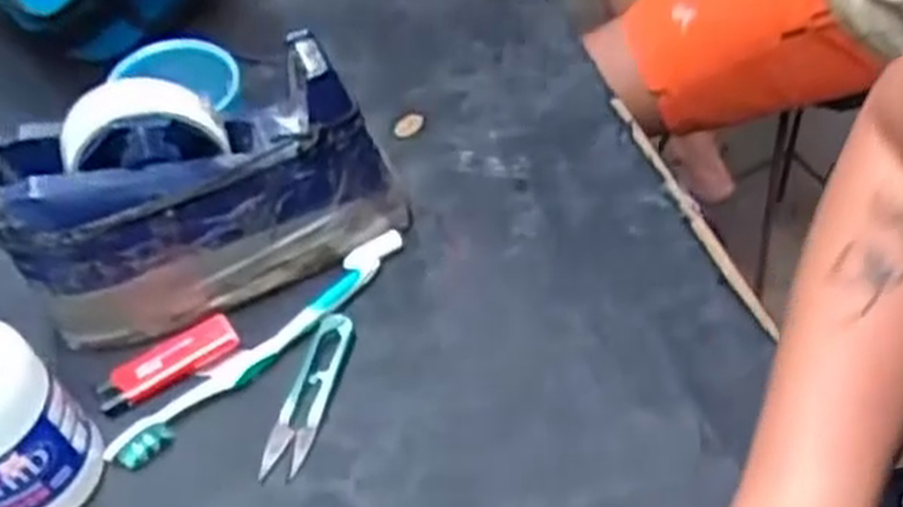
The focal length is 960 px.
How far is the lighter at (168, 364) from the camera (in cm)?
53.3
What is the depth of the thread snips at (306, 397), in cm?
52.3
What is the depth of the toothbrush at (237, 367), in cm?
54.0
